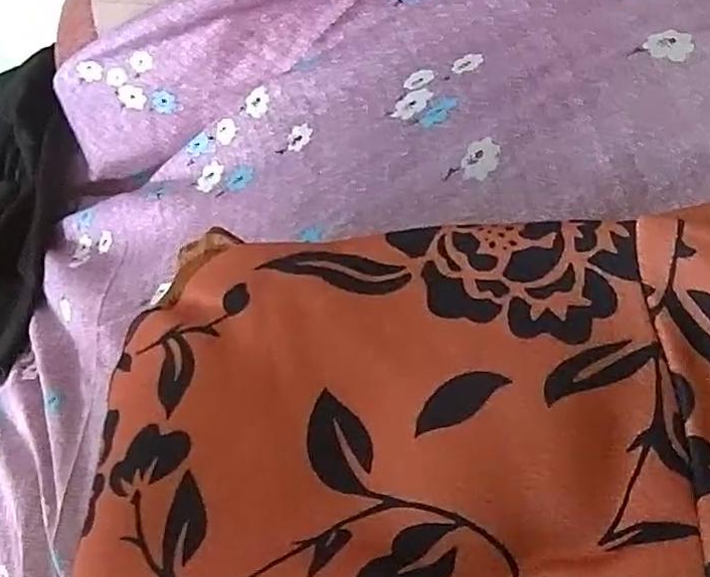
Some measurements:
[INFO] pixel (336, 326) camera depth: 17.6 centimetres
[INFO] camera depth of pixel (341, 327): 17.5 centimetres
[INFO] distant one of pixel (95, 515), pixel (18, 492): pixel (18, 492)
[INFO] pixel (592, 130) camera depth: 23.1 centimetres
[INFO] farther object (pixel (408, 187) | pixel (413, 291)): pixel (408, 187)
